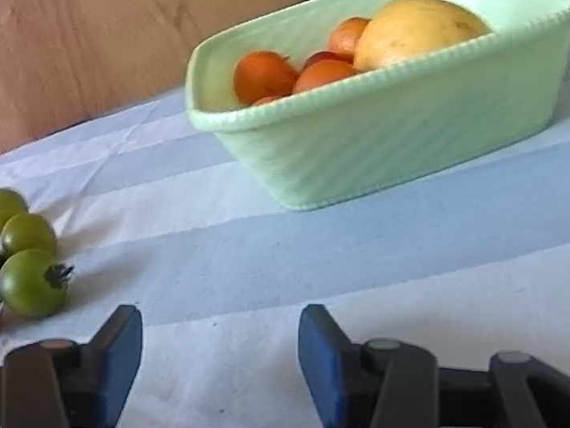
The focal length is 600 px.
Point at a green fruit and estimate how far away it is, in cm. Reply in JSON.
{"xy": [33, 279], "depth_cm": 23.0}
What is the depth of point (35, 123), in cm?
53.1
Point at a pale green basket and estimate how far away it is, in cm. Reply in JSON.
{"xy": [384, 128], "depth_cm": 21.2}
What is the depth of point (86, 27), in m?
0.489
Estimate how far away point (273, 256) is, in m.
0.221
